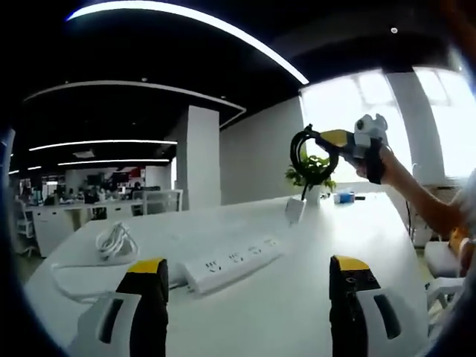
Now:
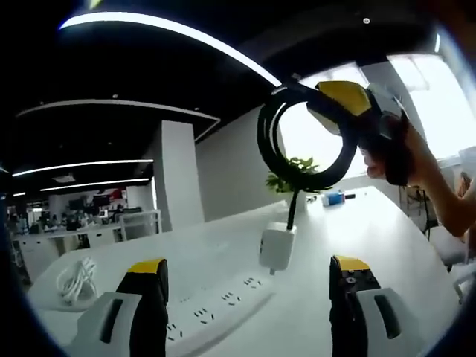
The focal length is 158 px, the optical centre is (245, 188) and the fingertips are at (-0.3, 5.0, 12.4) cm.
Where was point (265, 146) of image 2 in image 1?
[294, 157]
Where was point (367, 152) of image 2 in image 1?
[353, 161]
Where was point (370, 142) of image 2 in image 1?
[352, 157]
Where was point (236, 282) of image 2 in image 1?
[242, 248]
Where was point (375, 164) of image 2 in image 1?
[358, 169]
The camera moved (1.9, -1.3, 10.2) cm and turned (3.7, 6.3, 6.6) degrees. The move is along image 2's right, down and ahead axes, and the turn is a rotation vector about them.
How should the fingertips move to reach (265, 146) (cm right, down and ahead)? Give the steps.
Same point in image 1: (294, 157)
Lens distortion: too large to triangulate
Depth by eye ≈ 14.6 cm
Right of the camera = (x - centre x) * depth / focal length = (265 - 245) * 14.6 / 158 = 1.8 cm
Down from the camera = (y - centre y) * depth / focal length = (146 - 188) * 14.6 / 158 = -3.9 cm
Offset = (right, down, depth) - fingertips = (1.8, -3.9, 14.6) - (-0.3, 5.0, 12.4) = (2.1, -8.9, 2.2) cm
Is that point where the fingertips would close? no
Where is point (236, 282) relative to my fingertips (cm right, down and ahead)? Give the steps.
Same point in image 1: (242, 248)
Lens distortion: too large to triangulate
Depth by eye ≈ 20.2 cm
Right of the camera ≈ -1.4 cm
Down from the camera ≈ 14.0 cm
Offset = (right, down, depth) - fingertips = (-1.4, 14.0, 20.2) - (-0.3, 5.0, 12.4) = (-1.1, 9.0, 7.8) cm
Is that point where the fingertips would close? no
